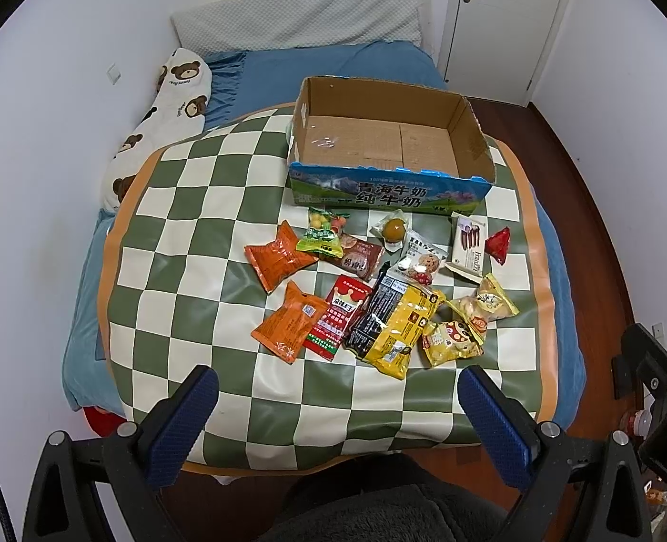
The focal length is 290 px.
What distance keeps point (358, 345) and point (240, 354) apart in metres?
0.181

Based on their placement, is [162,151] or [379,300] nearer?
[379,300]

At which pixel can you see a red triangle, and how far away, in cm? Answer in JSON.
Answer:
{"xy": [500, 243], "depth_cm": 46.4}

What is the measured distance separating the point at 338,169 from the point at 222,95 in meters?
1.209

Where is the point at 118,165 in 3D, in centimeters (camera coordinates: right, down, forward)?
(-85.4, -42.8, 88.0)

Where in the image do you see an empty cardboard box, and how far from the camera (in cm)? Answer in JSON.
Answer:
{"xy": [382, 139], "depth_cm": 55.4}

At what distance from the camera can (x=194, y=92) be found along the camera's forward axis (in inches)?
44.26

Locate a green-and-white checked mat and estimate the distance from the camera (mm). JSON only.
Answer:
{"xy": [182, 263], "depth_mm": 459}

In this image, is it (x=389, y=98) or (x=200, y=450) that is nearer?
(x=200, y=450)

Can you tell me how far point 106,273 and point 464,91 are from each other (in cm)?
238.5

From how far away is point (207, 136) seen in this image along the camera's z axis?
573 millimetres

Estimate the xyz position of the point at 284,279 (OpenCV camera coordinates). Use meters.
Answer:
(-0.080, 0.013, 0.471)

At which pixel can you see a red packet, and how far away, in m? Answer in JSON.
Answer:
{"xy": [339, 316], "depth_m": 0.443}

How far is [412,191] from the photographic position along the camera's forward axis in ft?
1.451

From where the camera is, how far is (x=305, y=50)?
1.326 metres

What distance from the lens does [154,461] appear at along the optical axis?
61 millimetres

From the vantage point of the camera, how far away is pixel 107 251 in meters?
0.446

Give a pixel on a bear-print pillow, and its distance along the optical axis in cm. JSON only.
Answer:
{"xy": [163, 116], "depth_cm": 104.6}

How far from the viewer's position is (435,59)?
1523 mm

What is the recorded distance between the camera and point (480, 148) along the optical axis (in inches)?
17.69

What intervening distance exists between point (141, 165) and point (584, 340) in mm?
2202

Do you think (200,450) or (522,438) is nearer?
(522,438)

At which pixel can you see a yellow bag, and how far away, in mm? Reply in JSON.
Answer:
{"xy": [396, 334], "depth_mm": 411}
